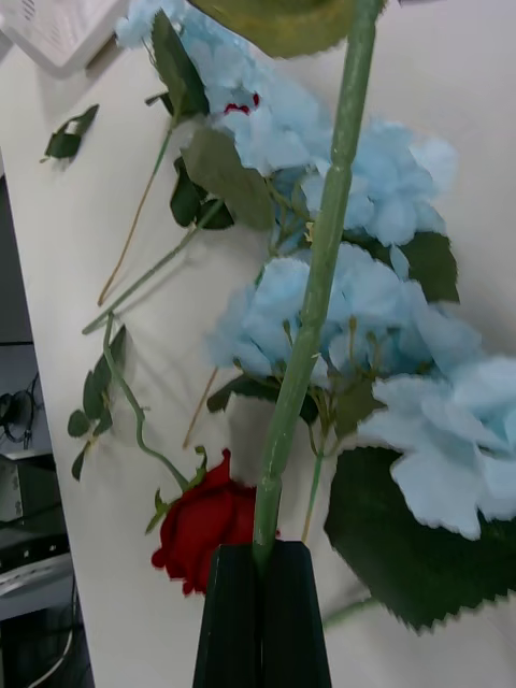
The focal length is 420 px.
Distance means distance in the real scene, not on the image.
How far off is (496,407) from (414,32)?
353 millimetres

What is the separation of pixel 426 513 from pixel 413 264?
7.14 inches

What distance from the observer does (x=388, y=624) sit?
0.25 meters

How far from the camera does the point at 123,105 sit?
22.33 inches

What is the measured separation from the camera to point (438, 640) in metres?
0.24

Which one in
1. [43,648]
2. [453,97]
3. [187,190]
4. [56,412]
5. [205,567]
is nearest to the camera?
[205,567]

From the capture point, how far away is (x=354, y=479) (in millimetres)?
200

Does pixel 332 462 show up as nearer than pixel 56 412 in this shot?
Yes

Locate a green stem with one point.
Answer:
[317,269]

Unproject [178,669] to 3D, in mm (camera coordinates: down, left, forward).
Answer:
(246, 56, 318)

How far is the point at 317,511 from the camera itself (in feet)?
0.96

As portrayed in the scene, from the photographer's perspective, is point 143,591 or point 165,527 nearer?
point 165,527

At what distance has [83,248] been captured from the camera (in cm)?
53.1

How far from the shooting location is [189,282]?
1.358 ft

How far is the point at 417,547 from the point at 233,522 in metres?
0.13

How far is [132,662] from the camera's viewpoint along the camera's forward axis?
13.43 inches

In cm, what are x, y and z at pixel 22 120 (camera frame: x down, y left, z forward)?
(-39.9, 40.9, 74.1)

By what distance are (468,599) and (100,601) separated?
339mm
